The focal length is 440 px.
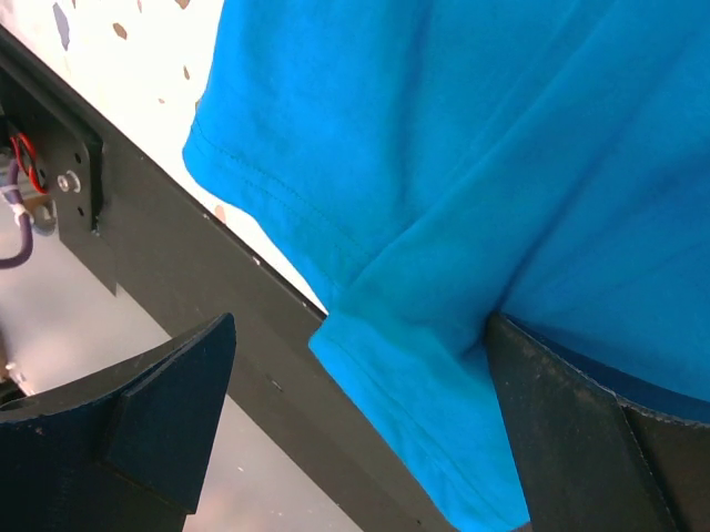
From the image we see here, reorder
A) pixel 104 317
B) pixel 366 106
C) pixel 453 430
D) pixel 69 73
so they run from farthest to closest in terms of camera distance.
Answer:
pixel 104 317 > pixel 69 73 > pixel 453 430 > pixel 366 106

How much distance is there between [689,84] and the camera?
9.2cm

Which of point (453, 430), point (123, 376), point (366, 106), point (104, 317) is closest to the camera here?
point (123, 376)

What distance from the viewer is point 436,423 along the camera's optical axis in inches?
6.33

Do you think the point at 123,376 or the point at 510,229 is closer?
the point at 123,376

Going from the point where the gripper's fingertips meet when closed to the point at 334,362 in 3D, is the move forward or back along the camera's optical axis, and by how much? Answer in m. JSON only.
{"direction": "forward", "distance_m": 0.028}

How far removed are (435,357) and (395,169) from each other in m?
0.07

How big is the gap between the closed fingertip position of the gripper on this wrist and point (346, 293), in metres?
0.02

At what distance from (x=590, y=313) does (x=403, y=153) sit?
0.07 metres

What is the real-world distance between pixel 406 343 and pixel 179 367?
7.7 centimetres

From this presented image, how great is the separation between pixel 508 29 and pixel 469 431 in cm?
12.7

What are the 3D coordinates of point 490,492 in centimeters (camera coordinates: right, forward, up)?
(4.7, 16.0, -8.1)

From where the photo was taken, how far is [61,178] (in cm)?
26.9

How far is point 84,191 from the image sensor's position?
10.27 inches

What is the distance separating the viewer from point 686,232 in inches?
4.09

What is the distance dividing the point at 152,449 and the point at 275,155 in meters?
0.11

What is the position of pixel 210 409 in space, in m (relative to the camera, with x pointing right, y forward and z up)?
(-0.044, 0.125, -0.039)

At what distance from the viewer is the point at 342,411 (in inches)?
8.52

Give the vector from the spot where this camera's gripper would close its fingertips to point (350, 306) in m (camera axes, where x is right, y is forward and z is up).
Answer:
(-0.004, 0.012, 0.005)

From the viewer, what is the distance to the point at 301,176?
0.527 feet

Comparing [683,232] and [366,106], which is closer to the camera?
[683,232]

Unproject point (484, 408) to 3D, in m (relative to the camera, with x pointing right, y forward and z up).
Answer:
(0.041, 0.150, -0.047)

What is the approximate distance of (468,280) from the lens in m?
0.13

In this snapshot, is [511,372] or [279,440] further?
[279,440]

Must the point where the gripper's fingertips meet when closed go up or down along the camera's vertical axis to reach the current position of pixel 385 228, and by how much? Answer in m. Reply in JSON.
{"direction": "up", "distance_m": 0.033}

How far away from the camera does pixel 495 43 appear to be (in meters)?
0.11
